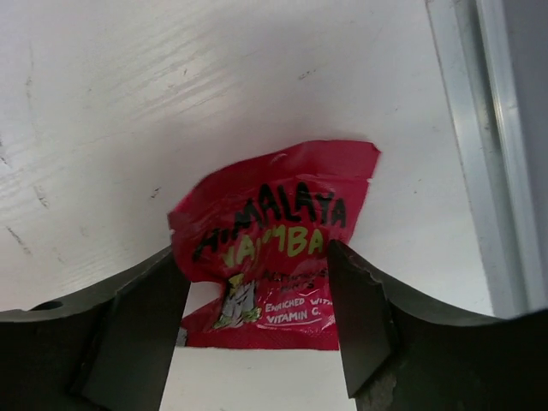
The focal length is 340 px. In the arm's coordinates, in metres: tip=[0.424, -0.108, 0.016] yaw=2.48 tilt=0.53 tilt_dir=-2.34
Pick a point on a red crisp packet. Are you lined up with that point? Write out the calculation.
Red crisp packet: at (253, 229)
Where the gripper would land: (260, 247)
Gap right in the image ≈ -0.002 m
Gap up in the image ≈ 0.017 m
Image right, in the arm's axes = (cos(yaw), sin(yaw)) = (cos(2.48), sin(2.48)) = (-0.789, 0.614)
Image up, in the arm's axes = (-sin(yaw), cos(yaw)) = (-0.614, -0.789)
Move = gap right · image right + gap up · image up = -0.002 · (-0.789, 0.614) + 0.017 · (-0.614, -0.789) = (-0.009, -0.015) m
Target = tip + move = (0.424, -0.108) + (-0.009, -0.015) = (0.415, -0.123) m
Distance to move = √((-0.009)² + (-0.015)²) = 0.017 m
Lined up (within 0.02 m)? 0.017 < 0.02, so yes
